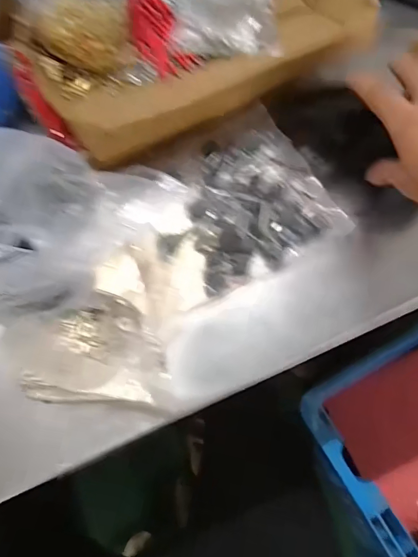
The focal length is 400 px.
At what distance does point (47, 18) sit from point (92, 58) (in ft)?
0.171

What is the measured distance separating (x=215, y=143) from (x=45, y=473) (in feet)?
1.113

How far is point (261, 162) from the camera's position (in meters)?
0.406

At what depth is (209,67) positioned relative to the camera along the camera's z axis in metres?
0.437

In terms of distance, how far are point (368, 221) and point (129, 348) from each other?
267 millimetres

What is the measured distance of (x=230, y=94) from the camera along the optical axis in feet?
1.248

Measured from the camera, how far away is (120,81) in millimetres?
449

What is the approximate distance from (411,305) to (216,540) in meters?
0.444

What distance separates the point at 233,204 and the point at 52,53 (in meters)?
0.255

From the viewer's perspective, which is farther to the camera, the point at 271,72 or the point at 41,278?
the point at 271,72

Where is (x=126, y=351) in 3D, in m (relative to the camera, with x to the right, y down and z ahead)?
(-0.071, 0.064, 0.346)

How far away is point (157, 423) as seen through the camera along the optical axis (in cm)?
33.0

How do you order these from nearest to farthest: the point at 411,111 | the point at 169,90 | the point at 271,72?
the point at 411,111, the point at 271,72, the point at 169,90

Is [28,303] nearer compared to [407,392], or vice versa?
[28,303]

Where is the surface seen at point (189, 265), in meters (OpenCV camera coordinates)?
(-0.018, -0.012, 0.378)

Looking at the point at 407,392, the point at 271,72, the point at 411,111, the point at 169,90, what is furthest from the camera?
the point at 407,392

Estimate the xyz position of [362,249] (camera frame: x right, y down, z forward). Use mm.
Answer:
(159, -30, 421)

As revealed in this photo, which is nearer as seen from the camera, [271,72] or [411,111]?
[411,111]

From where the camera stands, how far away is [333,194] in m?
0.419

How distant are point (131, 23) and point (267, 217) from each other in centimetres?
27.2

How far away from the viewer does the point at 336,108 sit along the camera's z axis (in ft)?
1.333

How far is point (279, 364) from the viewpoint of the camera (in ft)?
1.177

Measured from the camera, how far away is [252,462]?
613 mm
